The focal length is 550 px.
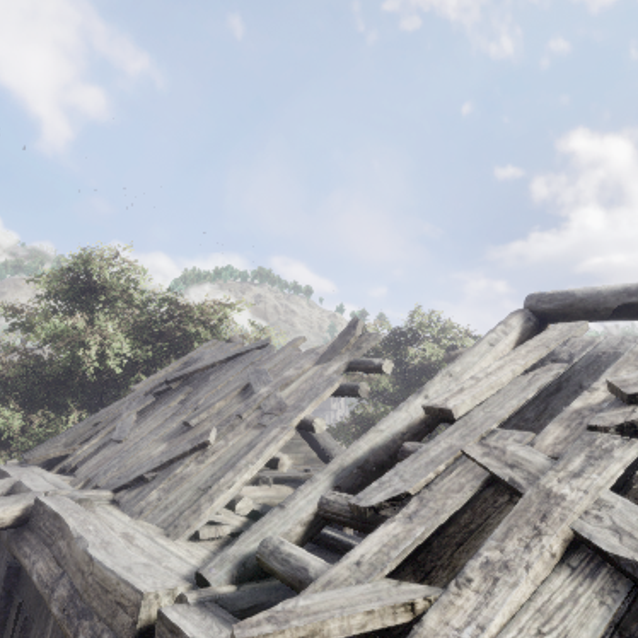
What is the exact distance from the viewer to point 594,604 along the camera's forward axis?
2.56 m

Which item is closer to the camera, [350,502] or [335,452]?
[350,502]

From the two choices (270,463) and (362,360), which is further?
(362,360)

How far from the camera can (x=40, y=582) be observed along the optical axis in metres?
6.55

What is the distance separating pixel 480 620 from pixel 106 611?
359 centimetres

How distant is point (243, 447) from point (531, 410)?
4.52 meters

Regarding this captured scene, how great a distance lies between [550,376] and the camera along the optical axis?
16.5 feet

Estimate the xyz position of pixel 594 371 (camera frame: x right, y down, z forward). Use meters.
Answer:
(2.50, 0.47, 4.89)

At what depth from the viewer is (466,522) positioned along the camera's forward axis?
349 centimetres

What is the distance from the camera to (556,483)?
11.0 feet

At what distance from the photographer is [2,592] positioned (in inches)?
305

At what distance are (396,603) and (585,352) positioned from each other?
351cm

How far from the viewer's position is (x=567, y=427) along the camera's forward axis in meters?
4.09

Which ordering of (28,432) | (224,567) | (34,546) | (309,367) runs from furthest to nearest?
1. (28,432)
2. (309,367)
3. (34,546)
4. (224,567)

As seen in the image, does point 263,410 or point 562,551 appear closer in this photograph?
point 562,551

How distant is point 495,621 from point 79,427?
38.7 feet

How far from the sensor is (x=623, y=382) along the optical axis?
4075 millimetres

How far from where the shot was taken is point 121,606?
4.71 meters

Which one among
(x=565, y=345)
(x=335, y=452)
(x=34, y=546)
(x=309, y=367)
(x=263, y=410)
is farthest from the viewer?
(x=335, y=452)

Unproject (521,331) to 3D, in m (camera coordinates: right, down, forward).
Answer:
(2.64, 0.16, 7.04)

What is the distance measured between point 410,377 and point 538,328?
2303 centimetres

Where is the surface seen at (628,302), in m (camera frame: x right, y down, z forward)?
(3.57, -0.19, 6.15)

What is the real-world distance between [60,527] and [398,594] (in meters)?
5.25
